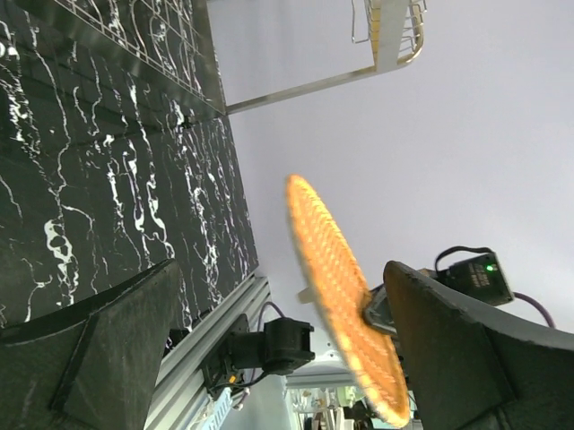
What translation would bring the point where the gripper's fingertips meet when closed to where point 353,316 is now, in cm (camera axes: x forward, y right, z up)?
(12.7, 5.4, -5.9)

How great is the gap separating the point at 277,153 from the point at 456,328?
81.3 centimetres

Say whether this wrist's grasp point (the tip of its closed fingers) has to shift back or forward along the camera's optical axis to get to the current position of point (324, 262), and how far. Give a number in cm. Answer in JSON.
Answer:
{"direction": "forward", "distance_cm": 11.7}

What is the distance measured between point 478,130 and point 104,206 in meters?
0.77

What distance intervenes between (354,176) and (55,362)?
32.17 inches

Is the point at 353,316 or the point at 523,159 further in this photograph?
the point at 523,159

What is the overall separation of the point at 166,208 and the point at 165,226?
0.03m

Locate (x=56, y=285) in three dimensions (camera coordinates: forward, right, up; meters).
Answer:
(0.321, -0.216, -0.062)

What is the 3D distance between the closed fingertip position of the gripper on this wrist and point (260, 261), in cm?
78.5

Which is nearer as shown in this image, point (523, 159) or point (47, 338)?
point (47, 338)

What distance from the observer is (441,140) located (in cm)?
79.7

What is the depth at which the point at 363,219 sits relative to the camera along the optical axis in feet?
2.81

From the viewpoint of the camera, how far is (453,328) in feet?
0.29

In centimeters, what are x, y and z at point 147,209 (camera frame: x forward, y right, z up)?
(47.8, -19.3, 1.3)

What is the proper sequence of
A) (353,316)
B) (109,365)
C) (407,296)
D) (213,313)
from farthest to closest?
(213,313)
(353,316)
(407,296)
(109,365)

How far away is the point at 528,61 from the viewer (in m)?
0.74

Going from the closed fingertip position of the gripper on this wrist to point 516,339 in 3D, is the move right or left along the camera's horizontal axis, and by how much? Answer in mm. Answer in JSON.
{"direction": "right", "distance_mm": 44}

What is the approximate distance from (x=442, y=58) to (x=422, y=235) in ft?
1.32

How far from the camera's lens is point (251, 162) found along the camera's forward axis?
2.913 ft

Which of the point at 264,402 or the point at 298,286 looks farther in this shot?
the point at 298,286

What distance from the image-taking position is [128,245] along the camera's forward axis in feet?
1.40

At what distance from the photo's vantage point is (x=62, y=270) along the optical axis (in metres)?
0.33

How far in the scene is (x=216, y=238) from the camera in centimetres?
68.1

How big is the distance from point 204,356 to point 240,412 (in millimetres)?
178

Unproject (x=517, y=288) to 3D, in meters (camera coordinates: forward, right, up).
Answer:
(0.811, 0.538, -0.164)

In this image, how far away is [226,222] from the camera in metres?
0.74

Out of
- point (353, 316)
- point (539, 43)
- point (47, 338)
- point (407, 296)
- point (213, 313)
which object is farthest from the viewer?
point (539, 43)
